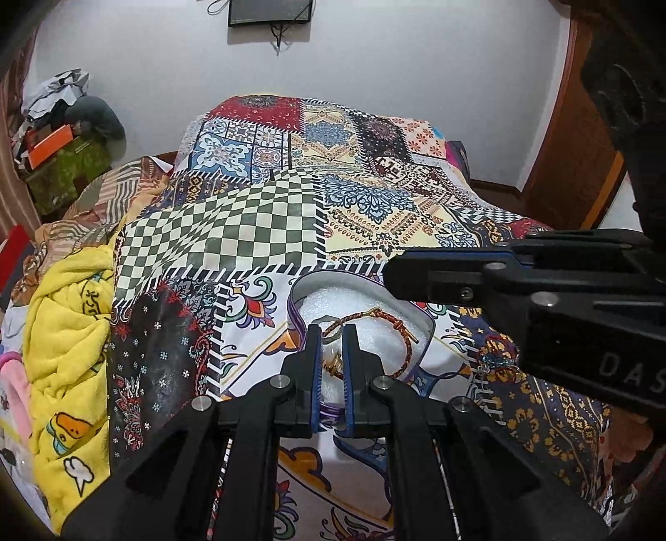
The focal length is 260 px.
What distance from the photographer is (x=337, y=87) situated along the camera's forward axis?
1.111 metres

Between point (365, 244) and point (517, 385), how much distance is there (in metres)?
0.191

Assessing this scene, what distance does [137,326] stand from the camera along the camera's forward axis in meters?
0.181

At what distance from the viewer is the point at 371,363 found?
92 mm

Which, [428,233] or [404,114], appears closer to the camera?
[428,233]

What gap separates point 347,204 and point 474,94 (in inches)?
64.40

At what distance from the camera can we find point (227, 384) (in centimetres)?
14.5

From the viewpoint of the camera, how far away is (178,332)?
0.169m

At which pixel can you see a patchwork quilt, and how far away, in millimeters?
(266, 233), 228 millimeters

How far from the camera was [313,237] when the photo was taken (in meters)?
0.238

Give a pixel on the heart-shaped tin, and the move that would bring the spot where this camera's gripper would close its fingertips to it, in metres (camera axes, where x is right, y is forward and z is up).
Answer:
(420, 316), offset (0.060, 0.038, 0.001)

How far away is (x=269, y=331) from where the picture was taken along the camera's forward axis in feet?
0.577

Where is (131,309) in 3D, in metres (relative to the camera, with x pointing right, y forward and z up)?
(-0.193, 0.185, -0.039)

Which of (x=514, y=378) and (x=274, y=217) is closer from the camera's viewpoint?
(x=514, y=378)

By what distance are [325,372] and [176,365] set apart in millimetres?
115

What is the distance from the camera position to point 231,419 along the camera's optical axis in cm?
6.3

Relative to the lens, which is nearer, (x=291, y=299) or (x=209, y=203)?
(x=291, y=299)

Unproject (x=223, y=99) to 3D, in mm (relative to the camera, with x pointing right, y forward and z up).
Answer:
(-578, 1036, 884)

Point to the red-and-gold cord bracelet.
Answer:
(374, 318)

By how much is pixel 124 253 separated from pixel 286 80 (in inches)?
49.18
